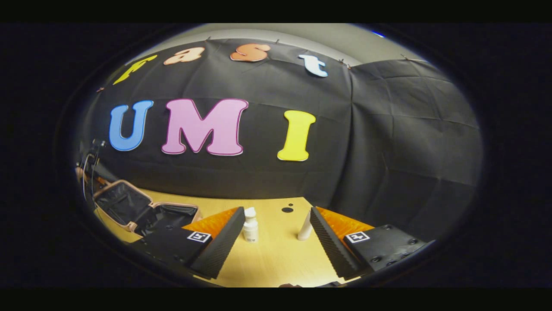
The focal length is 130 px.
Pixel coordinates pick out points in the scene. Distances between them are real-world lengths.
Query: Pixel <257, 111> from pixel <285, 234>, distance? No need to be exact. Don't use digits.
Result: five hundred fifty-three millimetres
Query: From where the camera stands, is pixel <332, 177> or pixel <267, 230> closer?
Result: pixel <267, 230>
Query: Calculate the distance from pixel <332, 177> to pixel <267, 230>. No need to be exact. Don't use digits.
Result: five hundred twenty-five millimetres
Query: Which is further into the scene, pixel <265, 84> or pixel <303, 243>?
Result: pixel <265, 84>
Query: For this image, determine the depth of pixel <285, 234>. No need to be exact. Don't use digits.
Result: four hundred twelve millimetres
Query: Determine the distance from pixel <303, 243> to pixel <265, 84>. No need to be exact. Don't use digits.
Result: seven hundred twenty millimetres
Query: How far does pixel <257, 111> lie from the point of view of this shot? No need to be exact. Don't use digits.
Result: four hundred eighty-nine millimetres
